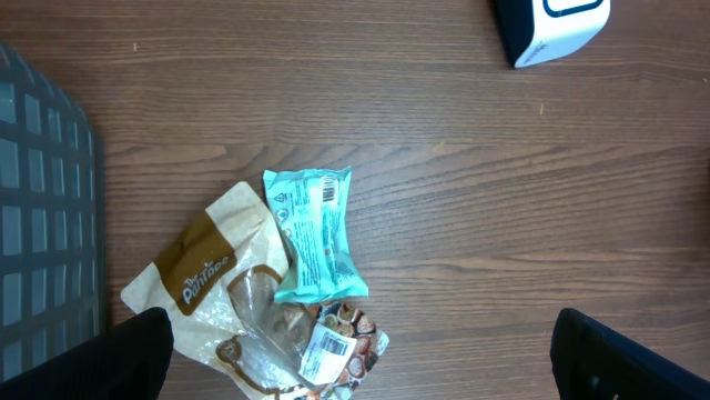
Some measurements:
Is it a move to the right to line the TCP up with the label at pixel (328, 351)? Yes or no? No
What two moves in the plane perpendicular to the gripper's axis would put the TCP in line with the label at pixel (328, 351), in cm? 2.4 centimetres to the left / 17.8 centimetres down
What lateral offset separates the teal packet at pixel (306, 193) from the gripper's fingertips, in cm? 4.6 centimetres to the left
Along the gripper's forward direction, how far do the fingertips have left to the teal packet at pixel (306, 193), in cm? 23.3 centimetres
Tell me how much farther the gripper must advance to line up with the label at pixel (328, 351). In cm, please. 14.8 centimetres
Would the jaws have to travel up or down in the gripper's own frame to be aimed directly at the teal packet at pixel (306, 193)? Down
